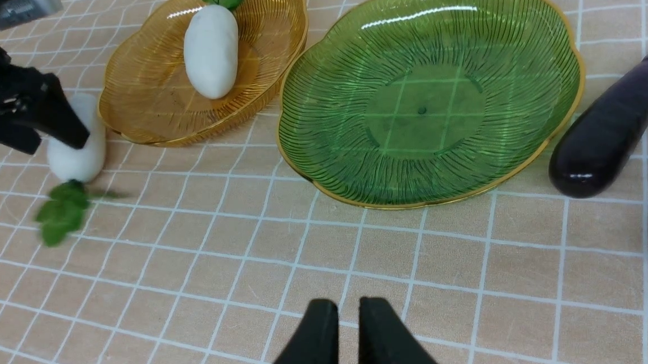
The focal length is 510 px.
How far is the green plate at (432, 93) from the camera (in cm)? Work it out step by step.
Physical size ≈ 23.1 cm
Edges: (281, 100), (579, 100)
Size in the image = 579 − 281 = 298 px
Distance = focal length × physical size / size in the image = 510 × 23.1 / 298 = 39.5 cm
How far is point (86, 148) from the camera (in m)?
0.523
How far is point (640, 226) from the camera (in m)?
0.315
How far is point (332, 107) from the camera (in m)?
0.448
